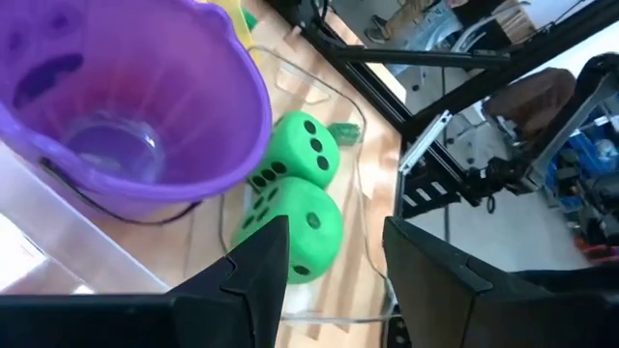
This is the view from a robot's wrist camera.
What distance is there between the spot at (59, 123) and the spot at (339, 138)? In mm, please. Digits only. 357
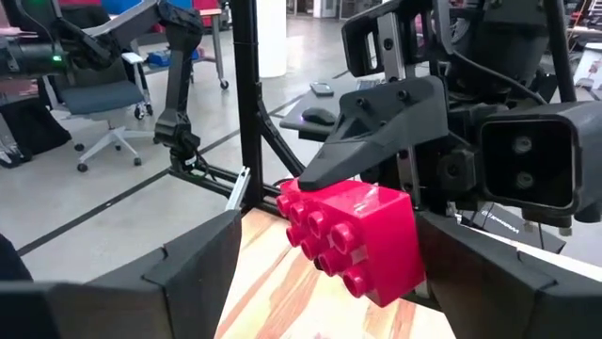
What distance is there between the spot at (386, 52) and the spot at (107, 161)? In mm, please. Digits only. 2929
